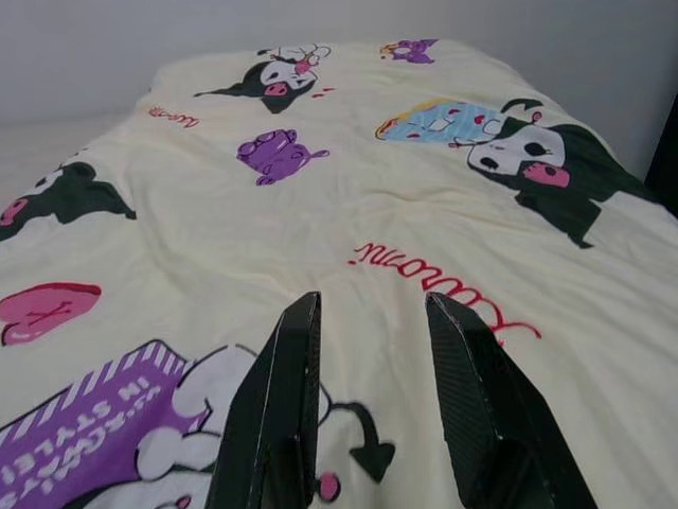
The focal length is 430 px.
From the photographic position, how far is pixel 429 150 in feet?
1.542

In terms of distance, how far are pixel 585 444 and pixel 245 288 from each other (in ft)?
0.745

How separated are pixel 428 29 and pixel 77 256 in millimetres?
767

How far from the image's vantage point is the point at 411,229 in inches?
14.23

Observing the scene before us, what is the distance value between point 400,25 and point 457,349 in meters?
0.897

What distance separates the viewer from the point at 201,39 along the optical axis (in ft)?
2.810

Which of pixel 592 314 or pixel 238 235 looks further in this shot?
pixel 238 235

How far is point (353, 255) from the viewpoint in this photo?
1.125ft

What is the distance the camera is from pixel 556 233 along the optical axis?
335mm

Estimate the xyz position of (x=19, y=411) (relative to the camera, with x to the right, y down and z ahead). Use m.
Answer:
(-0.180, 0.090, 0.243)

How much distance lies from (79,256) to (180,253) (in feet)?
0.326

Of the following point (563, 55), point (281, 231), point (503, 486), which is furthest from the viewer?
point (563, 55)

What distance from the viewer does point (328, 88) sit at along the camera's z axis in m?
0.701

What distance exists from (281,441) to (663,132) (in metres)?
1.217

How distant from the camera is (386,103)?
0.599 meters

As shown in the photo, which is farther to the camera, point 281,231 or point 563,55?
point 563,55

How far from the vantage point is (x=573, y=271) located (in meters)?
0.298

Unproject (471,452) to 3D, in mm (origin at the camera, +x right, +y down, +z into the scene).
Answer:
(24, 36, 78)

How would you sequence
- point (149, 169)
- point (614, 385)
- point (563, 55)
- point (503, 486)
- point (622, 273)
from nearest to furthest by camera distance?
point (503, 486), point (614, 385), point (622, 273), point (149, 169), point (563, 55)

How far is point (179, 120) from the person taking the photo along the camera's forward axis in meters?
0.674

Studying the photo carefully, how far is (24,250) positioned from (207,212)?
0.169 metres

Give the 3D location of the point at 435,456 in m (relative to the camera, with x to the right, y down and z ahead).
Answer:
(0.045, 0.095, 0.200)

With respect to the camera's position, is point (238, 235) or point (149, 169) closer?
point (238, 235)
